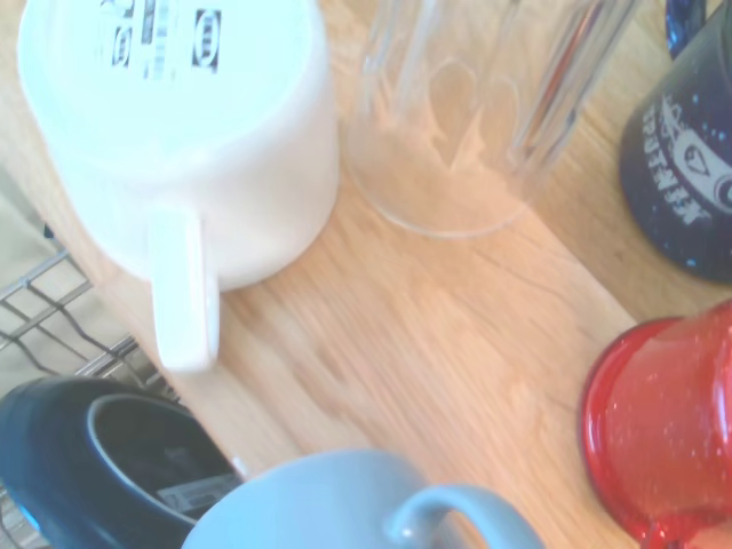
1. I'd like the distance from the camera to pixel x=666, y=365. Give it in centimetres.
21.2cm
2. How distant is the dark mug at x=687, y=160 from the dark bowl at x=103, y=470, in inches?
12.3in
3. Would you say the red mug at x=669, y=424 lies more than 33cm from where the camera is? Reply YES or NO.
NO
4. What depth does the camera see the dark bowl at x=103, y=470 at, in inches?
14.2in
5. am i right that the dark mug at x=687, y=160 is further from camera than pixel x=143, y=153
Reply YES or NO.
YES
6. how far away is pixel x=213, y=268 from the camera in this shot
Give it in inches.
9.1in
